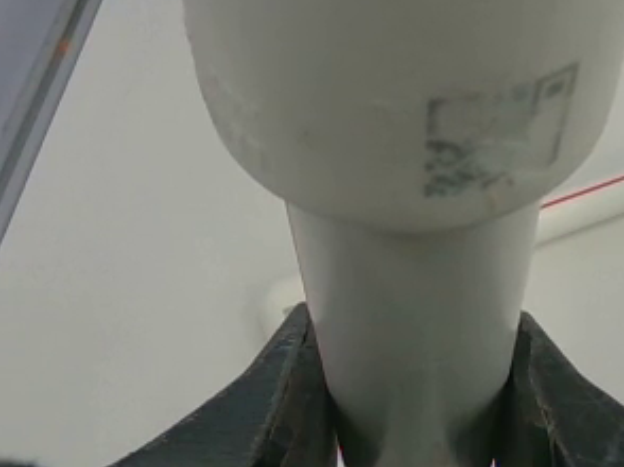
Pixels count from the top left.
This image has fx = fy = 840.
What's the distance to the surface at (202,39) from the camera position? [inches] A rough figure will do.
3 in
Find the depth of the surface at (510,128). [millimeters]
68 mm
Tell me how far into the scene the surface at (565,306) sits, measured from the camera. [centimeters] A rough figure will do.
44 cm
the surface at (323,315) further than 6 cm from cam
Yes
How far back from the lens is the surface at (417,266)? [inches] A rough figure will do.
3 in
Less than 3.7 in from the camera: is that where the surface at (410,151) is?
Yes
